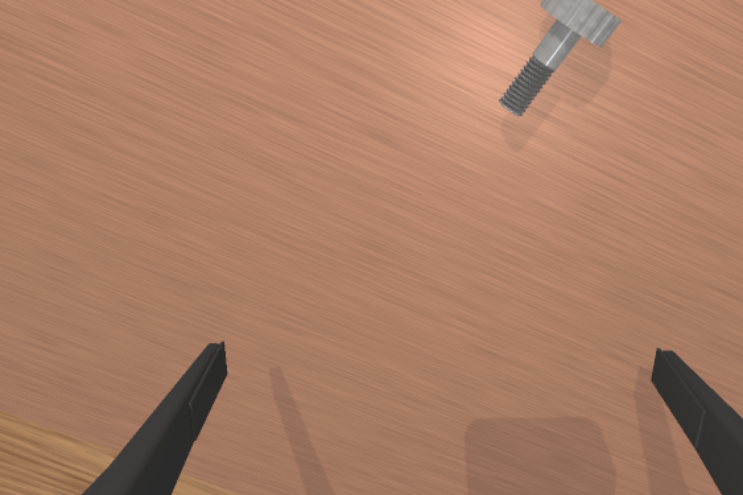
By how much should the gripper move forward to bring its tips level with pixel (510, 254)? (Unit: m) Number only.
0.015

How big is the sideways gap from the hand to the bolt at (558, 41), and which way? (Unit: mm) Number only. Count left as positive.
-21

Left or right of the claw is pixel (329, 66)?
left

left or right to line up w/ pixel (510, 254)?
right

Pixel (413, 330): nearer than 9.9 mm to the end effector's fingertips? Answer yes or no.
No

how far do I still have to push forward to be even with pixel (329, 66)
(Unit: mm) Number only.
11

